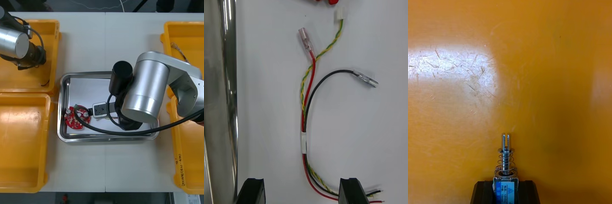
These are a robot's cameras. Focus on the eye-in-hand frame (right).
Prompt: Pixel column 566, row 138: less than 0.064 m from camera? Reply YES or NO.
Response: NO

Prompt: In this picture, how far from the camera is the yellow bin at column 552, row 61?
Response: 0.104 m

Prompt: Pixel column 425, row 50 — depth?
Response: 0.101 m

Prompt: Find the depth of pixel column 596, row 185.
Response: 0.106 m

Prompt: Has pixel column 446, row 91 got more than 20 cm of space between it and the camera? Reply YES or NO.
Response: NO

